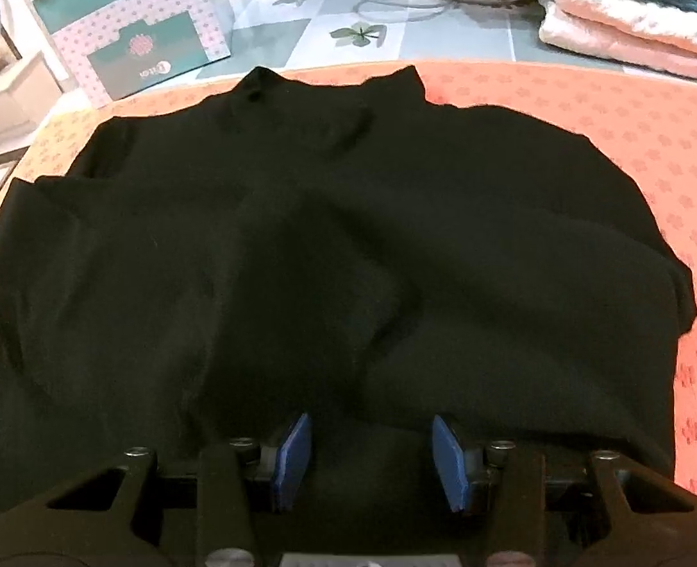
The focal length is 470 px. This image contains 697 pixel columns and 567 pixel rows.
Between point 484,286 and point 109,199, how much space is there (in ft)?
0.85

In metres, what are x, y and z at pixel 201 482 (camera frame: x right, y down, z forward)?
(-0.027, 0.035, 0.077)

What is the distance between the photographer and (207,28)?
39.1 centimetres

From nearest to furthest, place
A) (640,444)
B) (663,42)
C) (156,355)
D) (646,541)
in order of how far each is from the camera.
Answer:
1. (646,541)
2. (640,444)
3. (156,355)
4. (663,42)

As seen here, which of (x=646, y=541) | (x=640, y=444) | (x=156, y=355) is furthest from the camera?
(x=156, y=355)

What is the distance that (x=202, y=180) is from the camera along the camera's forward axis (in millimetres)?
299

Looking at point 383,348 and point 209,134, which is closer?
point 383,348

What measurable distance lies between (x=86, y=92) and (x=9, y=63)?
2564mm

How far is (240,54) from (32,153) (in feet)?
0.79

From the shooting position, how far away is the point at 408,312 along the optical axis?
217mm

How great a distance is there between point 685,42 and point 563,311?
0.29 meters

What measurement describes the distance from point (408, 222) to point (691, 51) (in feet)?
1.02

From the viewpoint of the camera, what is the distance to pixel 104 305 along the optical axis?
0.25 meters

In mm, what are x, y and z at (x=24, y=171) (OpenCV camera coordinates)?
(-325, -115, 387)

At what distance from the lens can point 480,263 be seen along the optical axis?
0.714 feet

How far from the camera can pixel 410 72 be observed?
1.053 feet

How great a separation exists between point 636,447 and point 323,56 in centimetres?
38.2

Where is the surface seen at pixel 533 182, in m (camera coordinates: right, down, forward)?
(0.101, -0.056, 0.244)

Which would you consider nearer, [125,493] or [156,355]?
[125,493]

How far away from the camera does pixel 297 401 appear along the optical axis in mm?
199

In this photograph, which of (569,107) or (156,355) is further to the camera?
(569,107)

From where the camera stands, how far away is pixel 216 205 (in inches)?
11.15

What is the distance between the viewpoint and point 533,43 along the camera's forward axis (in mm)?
361
